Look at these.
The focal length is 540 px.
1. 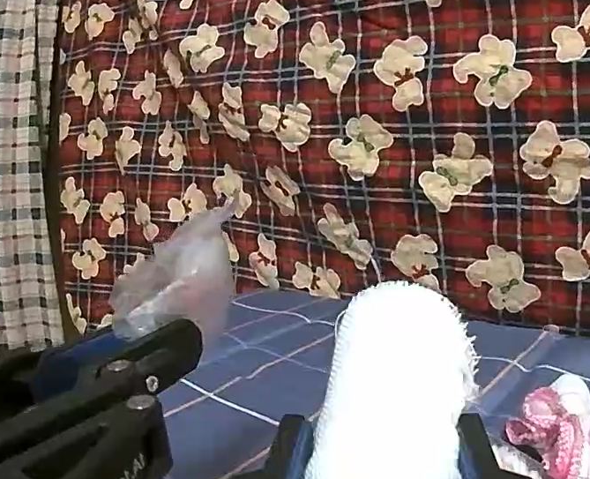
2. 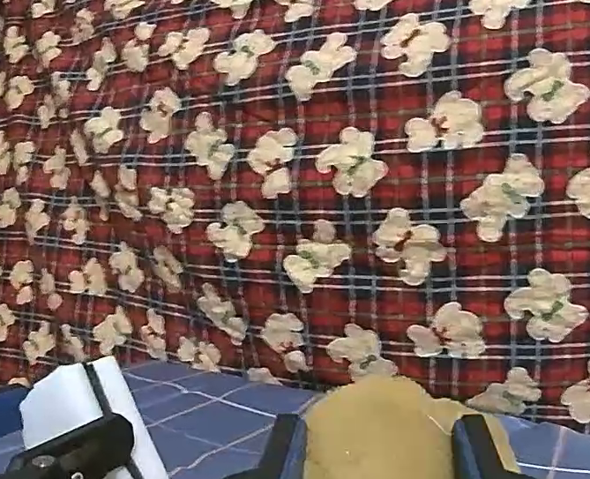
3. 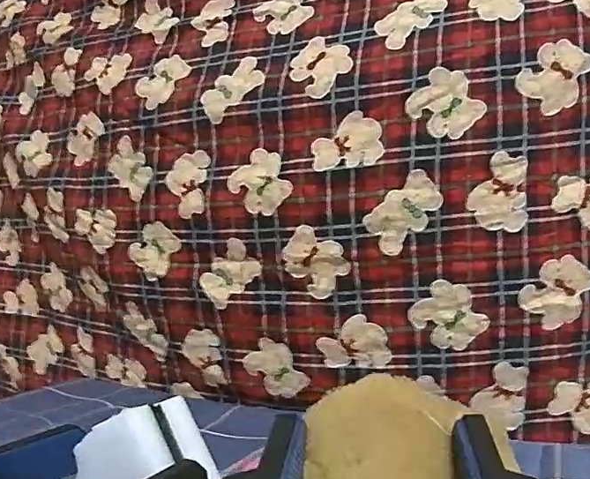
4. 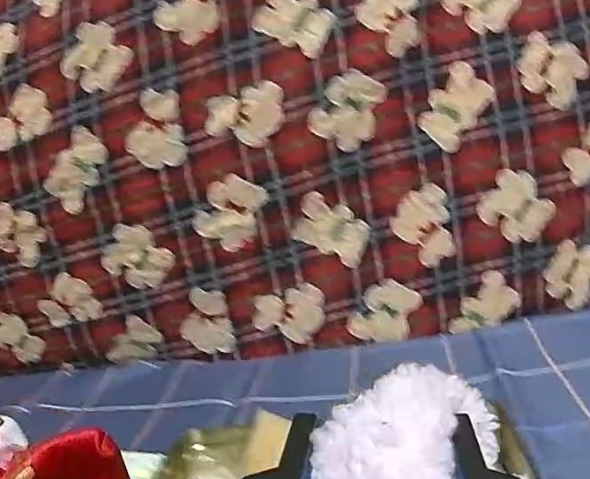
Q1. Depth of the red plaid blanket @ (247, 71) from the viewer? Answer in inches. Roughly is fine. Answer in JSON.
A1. {"answer_in": 19}

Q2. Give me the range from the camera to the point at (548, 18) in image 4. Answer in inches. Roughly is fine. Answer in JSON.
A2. {"answer_in": 18}

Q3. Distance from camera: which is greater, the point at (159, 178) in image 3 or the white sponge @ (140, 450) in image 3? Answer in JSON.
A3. {"answer": "point at (159, 178) in image 3"}

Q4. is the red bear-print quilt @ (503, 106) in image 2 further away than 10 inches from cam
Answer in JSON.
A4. {"answer": true}

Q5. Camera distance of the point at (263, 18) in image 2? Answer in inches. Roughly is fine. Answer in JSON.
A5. {"answer_in": 24}

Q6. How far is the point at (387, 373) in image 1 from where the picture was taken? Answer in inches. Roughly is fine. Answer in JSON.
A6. {"answer_in": 4}

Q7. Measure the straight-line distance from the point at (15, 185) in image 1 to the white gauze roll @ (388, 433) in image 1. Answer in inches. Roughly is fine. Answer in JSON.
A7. {"answer_in": 38}

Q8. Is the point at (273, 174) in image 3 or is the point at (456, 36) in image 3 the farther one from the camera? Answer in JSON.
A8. {"answer": "point at (273, 174) in image 3"}

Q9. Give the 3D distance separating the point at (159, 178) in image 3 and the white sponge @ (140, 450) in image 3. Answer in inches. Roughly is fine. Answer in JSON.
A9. {"answer_in": 20}

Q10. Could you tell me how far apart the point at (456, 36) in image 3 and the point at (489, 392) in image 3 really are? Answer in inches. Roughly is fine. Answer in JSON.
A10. {"answer_in": 14}

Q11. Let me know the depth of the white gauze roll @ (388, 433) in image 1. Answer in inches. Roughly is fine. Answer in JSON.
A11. {"answer_in": 4}

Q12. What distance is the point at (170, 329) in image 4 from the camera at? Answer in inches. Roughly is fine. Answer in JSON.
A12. {"answer_in": 22}

